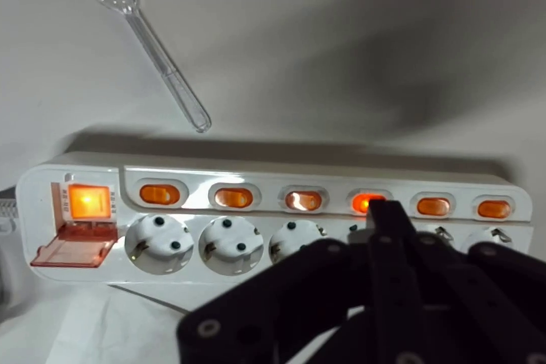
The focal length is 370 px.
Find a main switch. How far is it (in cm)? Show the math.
Position in the image: (88, 201)
Edges: (69, 202), (110, 202)
Size in pixels = 110 - 69 = 41 px
Actual size ≈ 2.2 cm
Depth = focal length · actual size / size in pixels = 370 · 2.2 / 41 = 19.9 cm
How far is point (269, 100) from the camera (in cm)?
24.1
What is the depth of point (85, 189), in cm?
20.9
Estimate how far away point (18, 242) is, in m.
0.25
